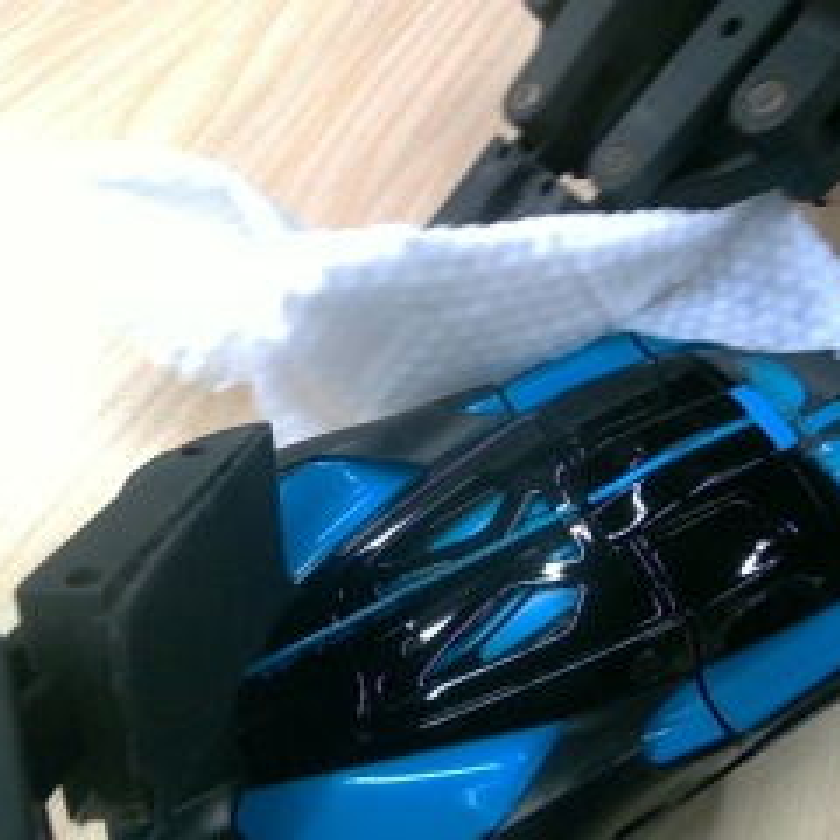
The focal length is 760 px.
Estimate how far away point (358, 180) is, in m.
0.188
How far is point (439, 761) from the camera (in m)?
0.086
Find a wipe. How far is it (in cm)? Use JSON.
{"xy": [365, 320], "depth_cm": 10.8}
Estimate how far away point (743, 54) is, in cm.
10.6
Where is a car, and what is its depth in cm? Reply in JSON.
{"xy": [582, 610], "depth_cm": 9.1}
